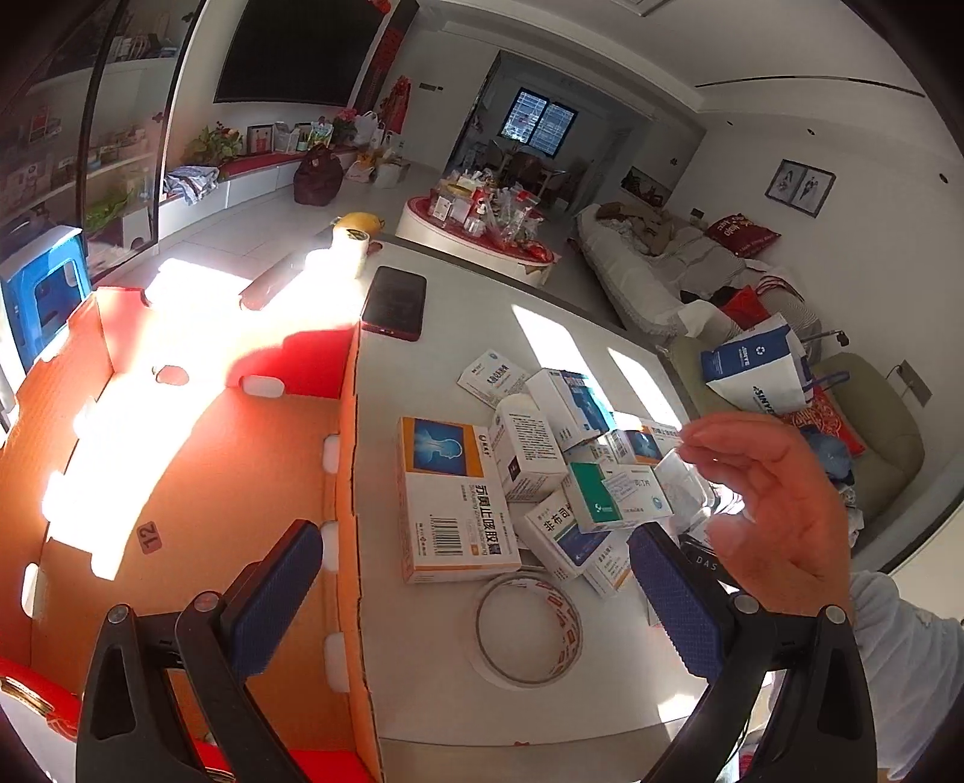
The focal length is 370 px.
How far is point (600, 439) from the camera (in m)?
0.348
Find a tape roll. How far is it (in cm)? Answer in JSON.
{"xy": [527, 626], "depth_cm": 23.1}
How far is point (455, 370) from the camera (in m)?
0.404
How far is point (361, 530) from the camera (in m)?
0.238
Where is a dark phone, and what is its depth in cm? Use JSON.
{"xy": [394, 301], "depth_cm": 44.0}
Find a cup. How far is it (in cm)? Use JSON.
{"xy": [349, 253], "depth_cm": 43.3}
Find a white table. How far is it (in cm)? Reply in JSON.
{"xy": [434, 692], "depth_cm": 17.7}
